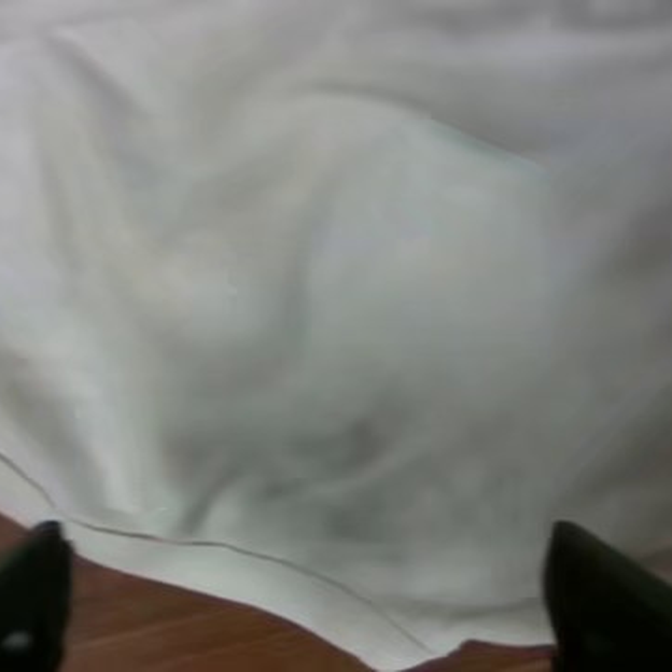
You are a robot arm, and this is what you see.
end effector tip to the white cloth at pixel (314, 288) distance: 6 centimetres.
